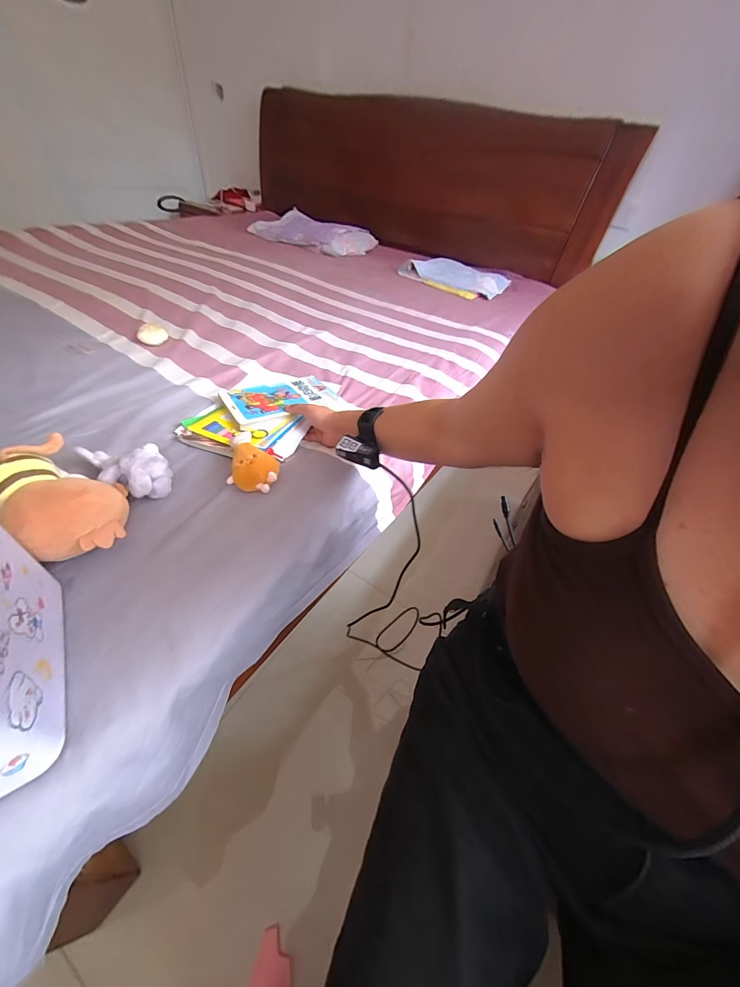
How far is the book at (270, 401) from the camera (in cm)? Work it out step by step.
Opposite edges: (228, 411), (336, 392)
Physical span ~ 22.8 cm
Span in pixels = sqrt((336 - 228)**2 + (411 - 392)**2) = 110 px
Focal length ~ 340 px
Depth = focal length * physical span / span in pixels = 340 * 22.8 / 110 = 70.5 cm
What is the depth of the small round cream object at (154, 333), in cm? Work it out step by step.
Opposite edges: (136, 335), (168, 335)
Physical span ~ 8.2 cm
Span in pixels = 168 - 136 = 32 px
Depth = focal length * physical span / span in pixels = 340 * 8.2 / 32 = 87.1 cm
